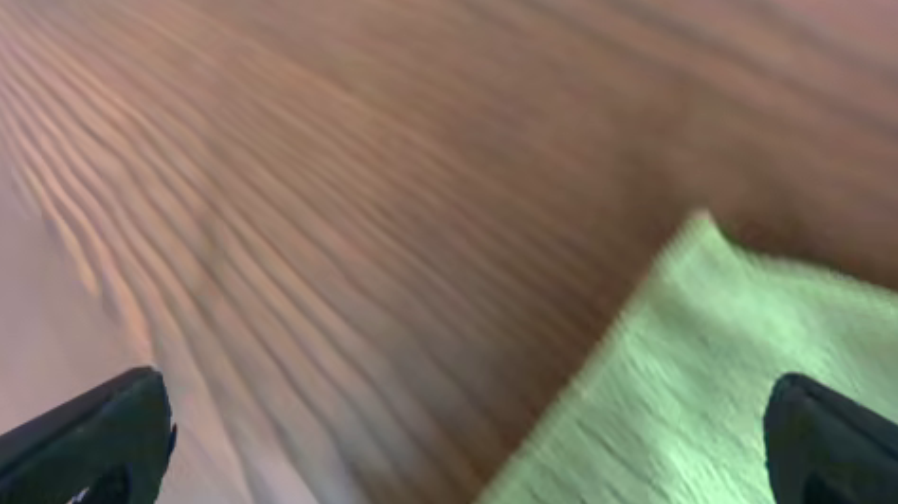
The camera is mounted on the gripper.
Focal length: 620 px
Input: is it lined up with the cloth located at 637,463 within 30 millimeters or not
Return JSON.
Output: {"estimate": false}
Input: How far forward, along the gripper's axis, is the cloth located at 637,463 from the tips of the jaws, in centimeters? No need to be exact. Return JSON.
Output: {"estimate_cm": 4}
